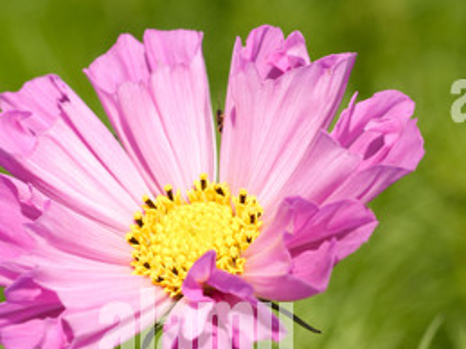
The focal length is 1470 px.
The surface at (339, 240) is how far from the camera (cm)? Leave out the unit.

19.6

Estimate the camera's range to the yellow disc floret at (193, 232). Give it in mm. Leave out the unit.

225

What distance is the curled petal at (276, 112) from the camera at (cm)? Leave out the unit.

21.3

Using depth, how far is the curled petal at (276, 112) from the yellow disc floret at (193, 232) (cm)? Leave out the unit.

2.4

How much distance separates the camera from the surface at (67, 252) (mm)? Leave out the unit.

215

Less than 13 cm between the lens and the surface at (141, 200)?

no

